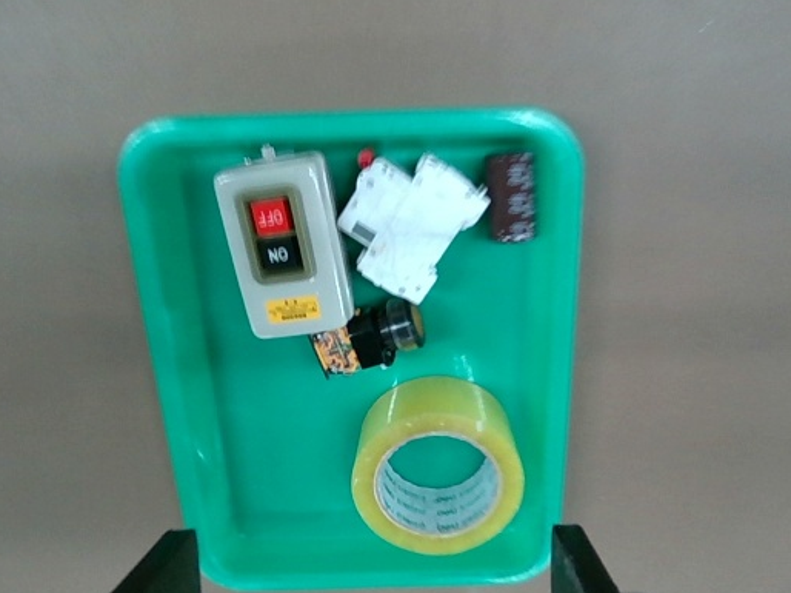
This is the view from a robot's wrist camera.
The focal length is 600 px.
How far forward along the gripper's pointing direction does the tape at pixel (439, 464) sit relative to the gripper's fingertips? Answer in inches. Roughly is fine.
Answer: Approximately 10 in.
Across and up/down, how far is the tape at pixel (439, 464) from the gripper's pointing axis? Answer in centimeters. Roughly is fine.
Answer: Shift 3 cm to the right and 7 cm down.
